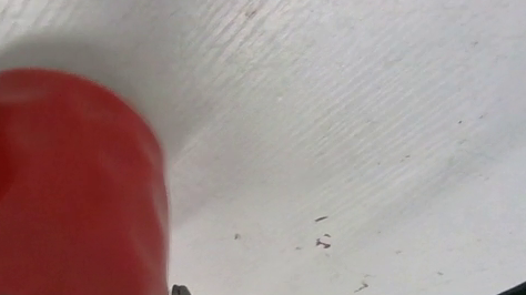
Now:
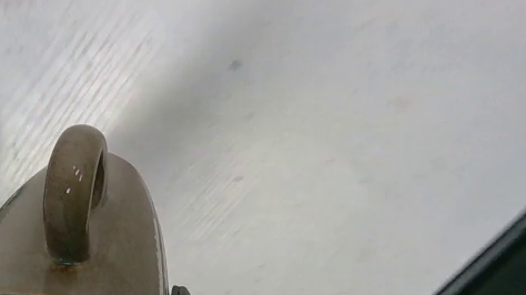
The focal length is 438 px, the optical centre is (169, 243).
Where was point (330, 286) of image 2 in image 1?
out of view
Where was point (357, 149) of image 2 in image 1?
out of view
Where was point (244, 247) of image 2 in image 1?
[474, 76]
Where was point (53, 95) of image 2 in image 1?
out of view
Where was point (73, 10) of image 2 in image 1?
out of view
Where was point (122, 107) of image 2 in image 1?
out of view
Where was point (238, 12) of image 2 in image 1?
out of view
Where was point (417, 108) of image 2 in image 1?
out of view
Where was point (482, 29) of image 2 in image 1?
out of view
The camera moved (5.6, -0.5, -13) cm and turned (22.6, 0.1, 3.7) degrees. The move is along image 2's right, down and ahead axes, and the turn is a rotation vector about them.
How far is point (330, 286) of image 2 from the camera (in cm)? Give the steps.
In image 1: out of view, so can't triangulate
Depth ~ 31.2 cm
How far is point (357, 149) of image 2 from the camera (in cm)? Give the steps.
In image 1: out of view, so can't triangulate
Depth ~ 27.9 cm
